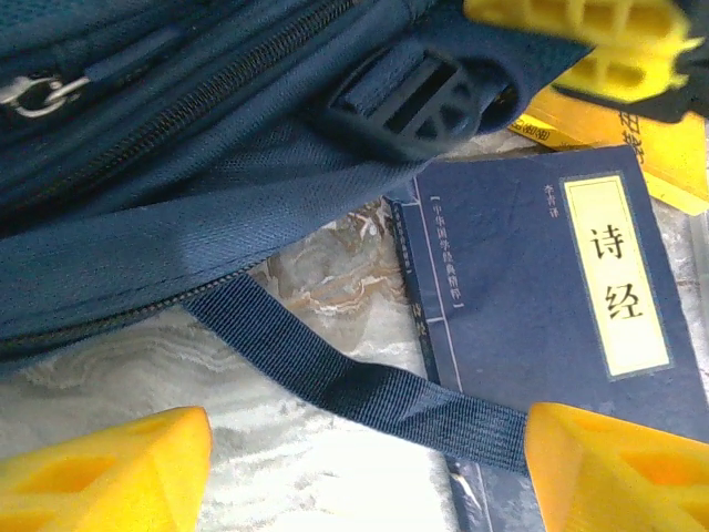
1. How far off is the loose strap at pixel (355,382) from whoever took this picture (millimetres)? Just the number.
162
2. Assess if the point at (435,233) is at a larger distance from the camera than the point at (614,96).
Yes
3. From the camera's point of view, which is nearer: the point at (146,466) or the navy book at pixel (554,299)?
point at (146,466)
